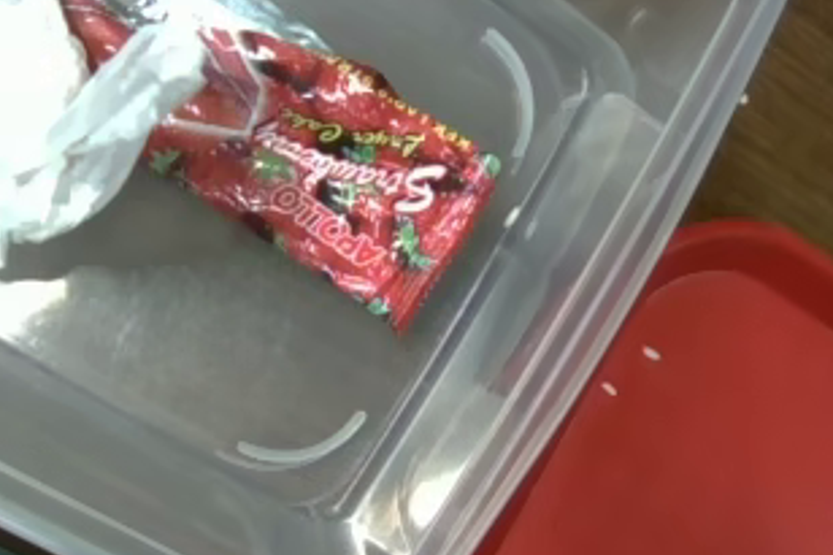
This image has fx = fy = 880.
- Compare the depth of the red tray at <812, 518> and the red wrapper at <296, 144>. Which is farther? Answer in a sentence.
- Comparing how far the red tray at <812, 518> and the red wrapper at <296, 144> are from the camera, the farther is the red tray.
- Does a 0.037 metres opening suffice to grasp the red wrapper at <296, 144> across its width?
- No.
- Compute the real length of the red wrapper at <296, 144>. Answer in a sentence.
- The object referred to as the red wrapper at <296, 144> is roughly 0.079 metres long.
